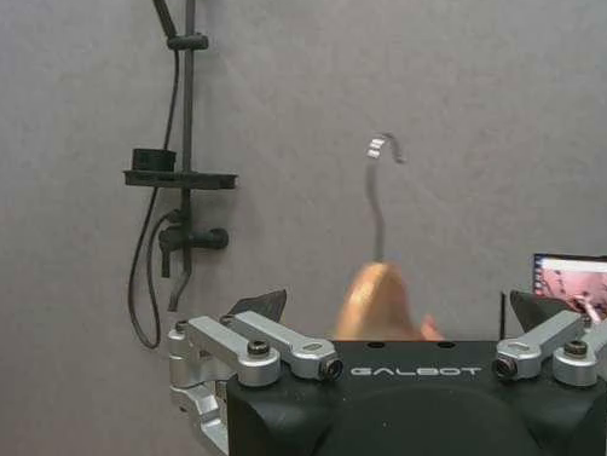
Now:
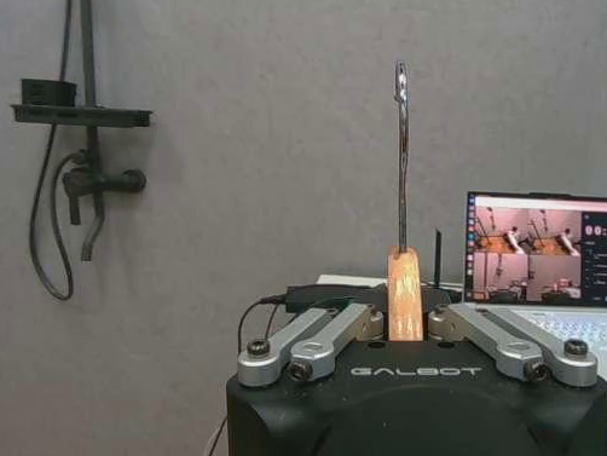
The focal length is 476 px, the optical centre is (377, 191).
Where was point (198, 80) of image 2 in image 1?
[279, 147]
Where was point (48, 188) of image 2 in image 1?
[147, 244]
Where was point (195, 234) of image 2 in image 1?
[270, 290]
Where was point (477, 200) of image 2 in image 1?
[543, 262]
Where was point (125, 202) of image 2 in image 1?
[210, 258]
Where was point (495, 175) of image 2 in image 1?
[566, 238]
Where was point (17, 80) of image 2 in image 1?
[130, 149]
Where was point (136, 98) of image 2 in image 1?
[224, 163]
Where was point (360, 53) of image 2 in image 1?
[427, 119]
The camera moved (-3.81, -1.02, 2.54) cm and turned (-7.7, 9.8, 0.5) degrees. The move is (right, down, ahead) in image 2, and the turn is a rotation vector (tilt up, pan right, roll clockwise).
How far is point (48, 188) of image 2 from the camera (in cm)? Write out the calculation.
In image 1: (147, 244)
Lens distortion: small
With the camera's turn undone = (147, 244) rotated by (7.7, -9.8, -0.5) degrees = (39, 184)
Shift in x = 39 - 48 = -9 px, too small to triangulate
Estimated depth ~ 124.5 cm
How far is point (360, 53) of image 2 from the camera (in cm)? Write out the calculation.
In image 1: (427, 119)
Lens distortion: small
With the camera's turn undone = (427, 119) rotated by (7.7, -9.8, -0.5) degrees = (345, 52)
Shift in x = 345 - 360 = -15 px
Pixels from centre = 345 - 377 = -32 px
Depth = (focal length * move right - pixels from centre * move ahead) / shift = (476 * (-3.81) - (-32) * 2.54) / (-15) = (-1813.56 - (-81.28)) / (-15) = -1732.28 / (-15) = 115.5 cm
